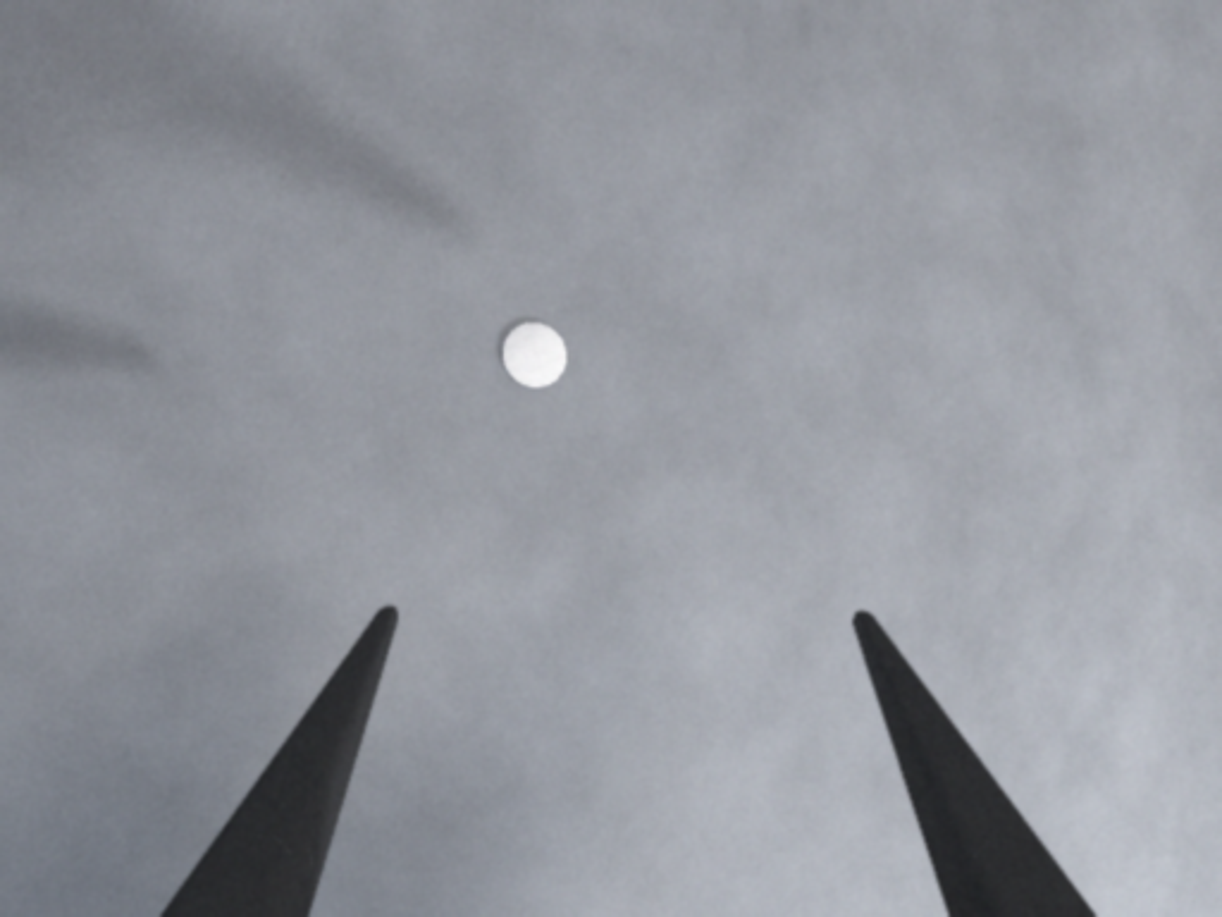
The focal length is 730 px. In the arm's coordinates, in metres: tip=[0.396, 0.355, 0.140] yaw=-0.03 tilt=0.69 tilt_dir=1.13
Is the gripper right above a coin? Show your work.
Coin: pixel (533, 354)
Spot straight below the gripper: (547, 568)
Offset right in the picture ≈ -0.006 m
Offset up in the picture ≈ 0.068 m
Picture right, in the arm's axes = (cos(yaw), sin(yaw)) = (cos(-0.03), sin(-0.03)) = (1.000, -0.030)
Picture up, in the arm's axes = (-sin(yaw), cos(yaw)) = (0.030, 1.000)
Move = offset right × picture right + offset up × picture up = -0.006 × (1.000, -0.030) + 0.068 × (0.030, 1.000) = (-0.004, 0.068) m
Goal = tip + move = (0.396, 0.355) + (-0.004, 0.068) = (0.392, 0.423) m
Length of the move = √((-0.004)² + 0.068²) = 0.068 m
Lined up (within 0.02 m)? 0.068 ≥ 0.02, so no
